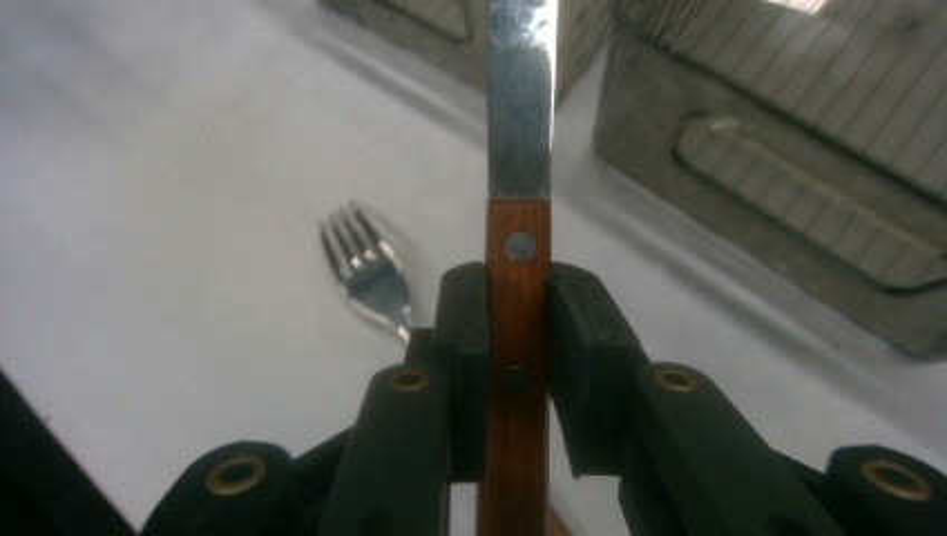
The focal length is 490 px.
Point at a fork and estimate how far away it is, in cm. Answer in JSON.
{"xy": [367, 264], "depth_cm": 19.8}
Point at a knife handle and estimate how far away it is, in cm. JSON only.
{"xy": [514, 485], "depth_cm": 8.3}
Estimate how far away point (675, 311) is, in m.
0.19
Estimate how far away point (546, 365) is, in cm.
8.5
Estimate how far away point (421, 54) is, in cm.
23.5
